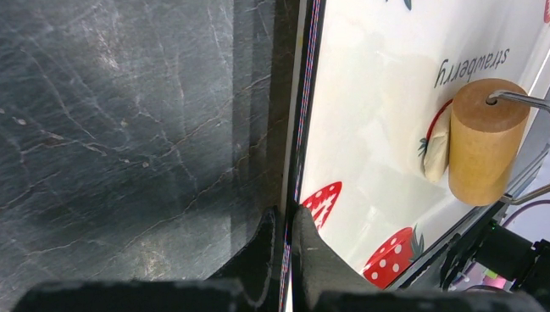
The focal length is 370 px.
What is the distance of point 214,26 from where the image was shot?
10.3 cm

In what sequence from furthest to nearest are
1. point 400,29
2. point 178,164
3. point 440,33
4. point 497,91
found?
point 497,91
point 440,33
point 400,29
point 178,164

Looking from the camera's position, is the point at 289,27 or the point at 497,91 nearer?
the point at 289,27

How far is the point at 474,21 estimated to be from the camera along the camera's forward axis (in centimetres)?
20.3

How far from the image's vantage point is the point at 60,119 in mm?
87

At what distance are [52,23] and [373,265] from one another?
0.245 meters

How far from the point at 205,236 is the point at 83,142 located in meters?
0.059

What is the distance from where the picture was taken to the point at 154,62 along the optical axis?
0.096 m

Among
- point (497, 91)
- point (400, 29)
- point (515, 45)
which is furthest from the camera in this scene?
point (515, 45)

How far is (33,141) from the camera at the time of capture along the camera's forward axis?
0.085m

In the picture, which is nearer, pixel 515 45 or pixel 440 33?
pixel 440 33

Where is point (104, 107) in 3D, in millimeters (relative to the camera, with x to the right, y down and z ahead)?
(-42, -12, 93)

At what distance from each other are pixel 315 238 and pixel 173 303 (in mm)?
77

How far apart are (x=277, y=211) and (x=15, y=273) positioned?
0.263 ft

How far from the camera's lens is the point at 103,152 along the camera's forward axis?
9.8 cm

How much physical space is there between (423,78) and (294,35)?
3.87 inches

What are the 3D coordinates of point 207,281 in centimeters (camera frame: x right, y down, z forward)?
(-0.6, 1.2, 3.4)

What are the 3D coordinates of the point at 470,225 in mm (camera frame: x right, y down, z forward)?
(246, 88, 444)

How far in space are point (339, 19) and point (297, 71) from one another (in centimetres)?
2.5

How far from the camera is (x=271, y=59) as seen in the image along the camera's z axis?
12.1 cm

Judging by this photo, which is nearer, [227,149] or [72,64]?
[72,64]

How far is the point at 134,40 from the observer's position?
9.1 cm

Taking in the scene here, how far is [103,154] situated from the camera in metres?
0.098
